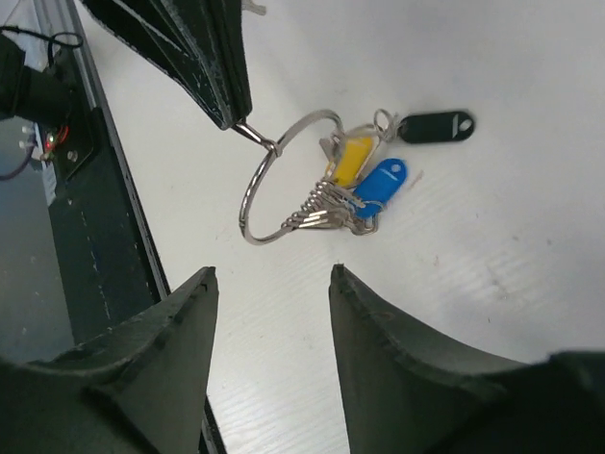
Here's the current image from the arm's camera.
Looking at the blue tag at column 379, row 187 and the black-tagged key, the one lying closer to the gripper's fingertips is the blue tag.
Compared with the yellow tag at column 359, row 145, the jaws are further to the left in the image.
